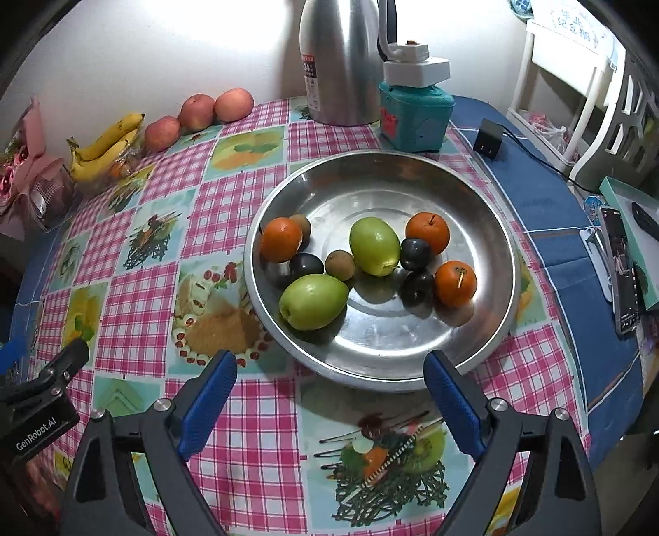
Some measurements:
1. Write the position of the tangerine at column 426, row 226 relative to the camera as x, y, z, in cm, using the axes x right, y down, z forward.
[7.9, -4.6, 18.9]
